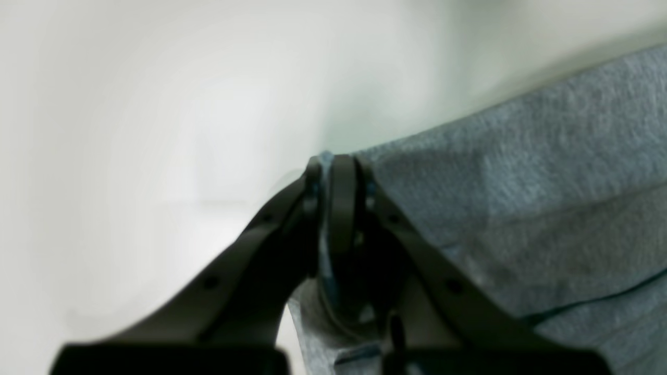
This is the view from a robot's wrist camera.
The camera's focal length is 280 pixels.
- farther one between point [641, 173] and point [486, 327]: point [641, 173]
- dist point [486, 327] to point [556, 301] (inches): 5.3
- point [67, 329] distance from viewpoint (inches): 6.0
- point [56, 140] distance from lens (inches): 5.5
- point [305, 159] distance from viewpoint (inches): 6.0
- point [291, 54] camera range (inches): 5.7
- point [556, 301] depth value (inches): 5.9
